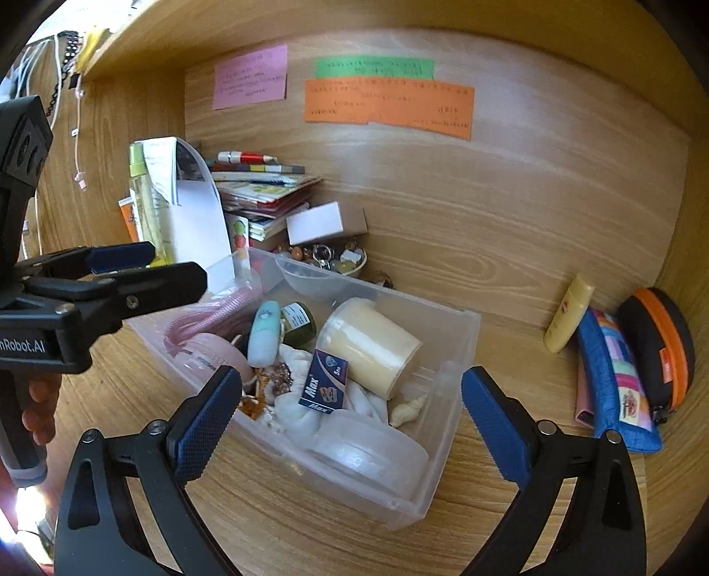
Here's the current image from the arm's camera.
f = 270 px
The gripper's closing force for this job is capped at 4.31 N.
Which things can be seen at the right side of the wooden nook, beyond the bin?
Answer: There is a yellow bottle, a blue pouch with a colourful design, and a black case with orange trim.
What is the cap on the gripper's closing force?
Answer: 4.31 N
Compute the depth of the cream-coloured tub seen at (372, 346) in camera coordinates. (in m)
Answer: 0.187 meters
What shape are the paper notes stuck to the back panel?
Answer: Roughly rectangular
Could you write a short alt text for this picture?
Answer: Robot gripper jaws reach toward a clear plastic bin of assorted items on a wooden surface.
i need the depth for the small blue Max box seen at (324, 386)
(in m)
Answer: 0.162 meters
